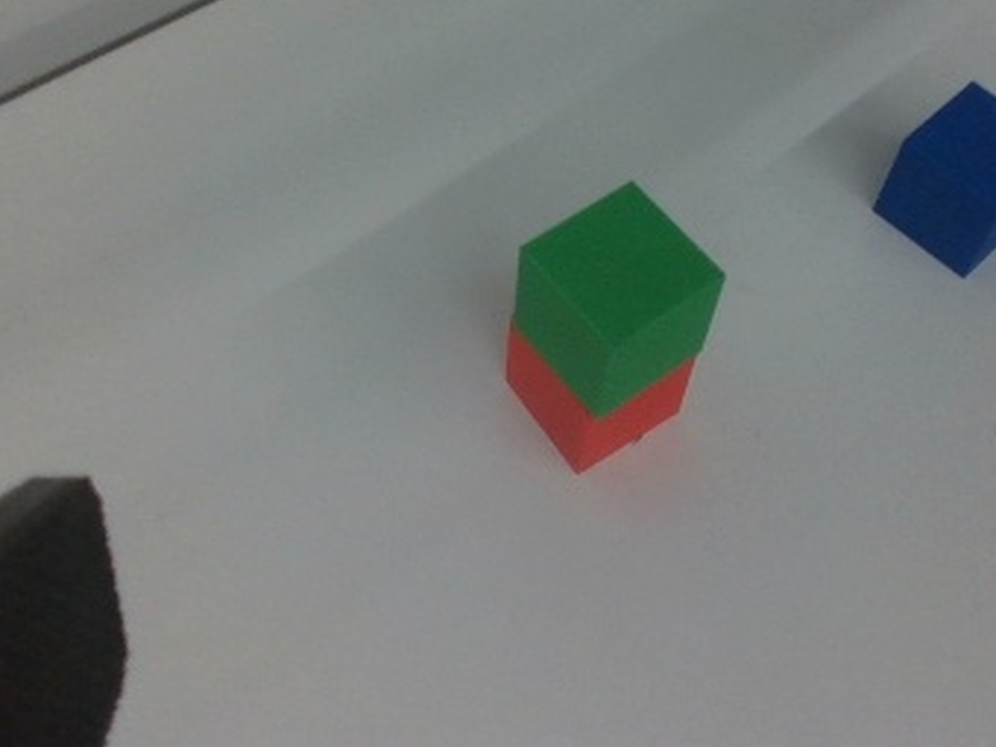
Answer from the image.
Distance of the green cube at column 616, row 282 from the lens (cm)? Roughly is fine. about 44 cm
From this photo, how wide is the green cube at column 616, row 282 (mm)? about 65 mm
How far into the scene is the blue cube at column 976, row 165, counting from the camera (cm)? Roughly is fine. about 54 cm
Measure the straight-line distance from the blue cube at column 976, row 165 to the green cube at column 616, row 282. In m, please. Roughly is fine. about 0.19 m
